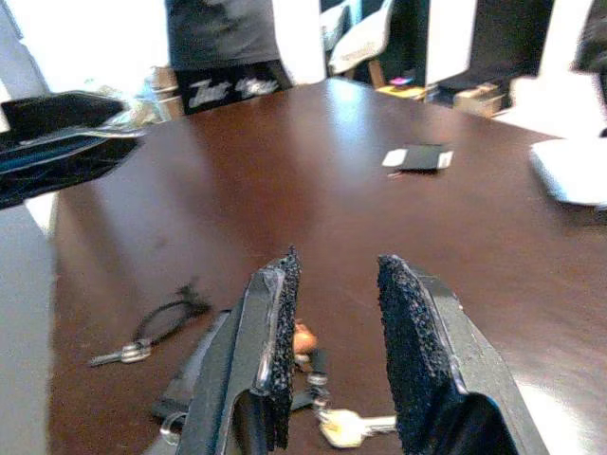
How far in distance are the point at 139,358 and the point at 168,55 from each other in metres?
0.852

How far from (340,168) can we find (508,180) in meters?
0.205

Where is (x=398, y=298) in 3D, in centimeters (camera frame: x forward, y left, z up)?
(9.0, -2.2, -1.8)

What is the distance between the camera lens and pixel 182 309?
32.5cm

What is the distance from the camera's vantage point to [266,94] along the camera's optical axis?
95.4 cm

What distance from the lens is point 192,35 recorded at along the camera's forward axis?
35.75 inches

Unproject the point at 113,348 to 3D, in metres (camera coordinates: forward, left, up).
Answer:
(0.298, 0.147, -0.097)

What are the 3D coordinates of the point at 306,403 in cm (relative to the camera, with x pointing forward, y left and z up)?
(23.5, -0.2, -11.0)

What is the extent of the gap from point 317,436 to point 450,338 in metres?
0.176

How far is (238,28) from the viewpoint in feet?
3.024

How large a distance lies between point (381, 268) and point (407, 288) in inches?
0.76

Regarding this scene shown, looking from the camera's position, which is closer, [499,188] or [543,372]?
[543,372]

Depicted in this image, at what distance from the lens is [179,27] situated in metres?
0.906

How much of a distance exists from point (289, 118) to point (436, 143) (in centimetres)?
33.7

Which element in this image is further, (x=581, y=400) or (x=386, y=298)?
(x=581, y=400)

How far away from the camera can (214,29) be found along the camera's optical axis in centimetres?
91.3

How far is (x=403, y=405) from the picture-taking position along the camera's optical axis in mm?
84

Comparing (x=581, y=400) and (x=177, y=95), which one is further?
(x=177, y=95)

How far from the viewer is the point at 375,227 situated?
0.396 m

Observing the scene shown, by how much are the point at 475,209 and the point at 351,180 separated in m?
0.156

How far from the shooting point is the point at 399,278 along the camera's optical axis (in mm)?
93

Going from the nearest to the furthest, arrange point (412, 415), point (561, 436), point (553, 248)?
point (412, 415)
point (561, 436)
point (553, 248)

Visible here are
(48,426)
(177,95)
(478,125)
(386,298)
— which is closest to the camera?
(386,298)
